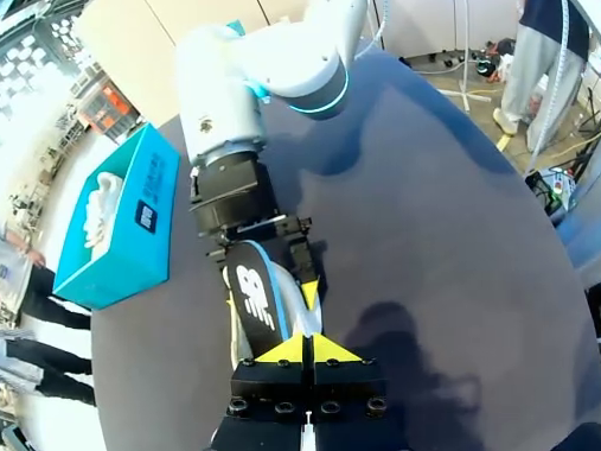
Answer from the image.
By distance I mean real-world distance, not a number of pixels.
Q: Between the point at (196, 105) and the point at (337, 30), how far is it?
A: They're about 21.1 centimetres apart.
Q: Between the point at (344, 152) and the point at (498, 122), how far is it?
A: They're about 158.8 centimetres apart.
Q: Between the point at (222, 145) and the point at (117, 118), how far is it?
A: They're about 422.7 centimetres apart.
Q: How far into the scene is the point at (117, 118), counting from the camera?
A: Somewhere near 292.8 centimetres.
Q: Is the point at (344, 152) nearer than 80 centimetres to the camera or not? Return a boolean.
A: true
